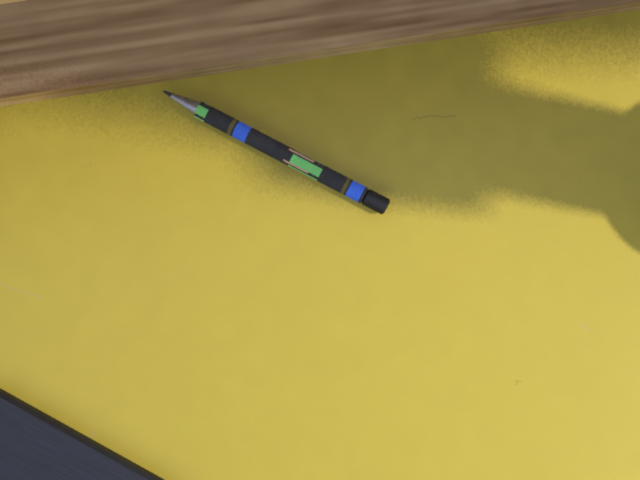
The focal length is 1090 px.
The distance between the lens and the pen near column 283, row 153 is 54.2 cm.
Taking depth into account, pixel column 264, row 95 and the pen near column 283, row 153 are 3.4 cm apart.
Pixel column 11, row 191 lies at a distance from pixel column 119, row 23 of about 10.1 cm.
